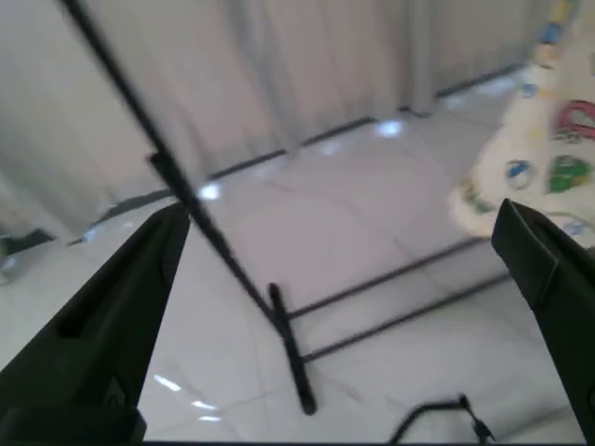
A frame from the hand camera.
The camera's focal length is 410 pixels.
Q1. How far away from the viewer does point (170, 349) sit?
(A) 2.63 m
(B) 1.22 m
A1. (B) 1.22 m

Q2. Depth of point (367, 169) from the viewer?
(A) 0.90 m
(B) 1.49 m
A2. (B) 1.49 m

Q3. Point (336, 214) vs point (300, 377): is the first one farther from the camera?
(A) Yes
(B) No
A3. (A) Yes

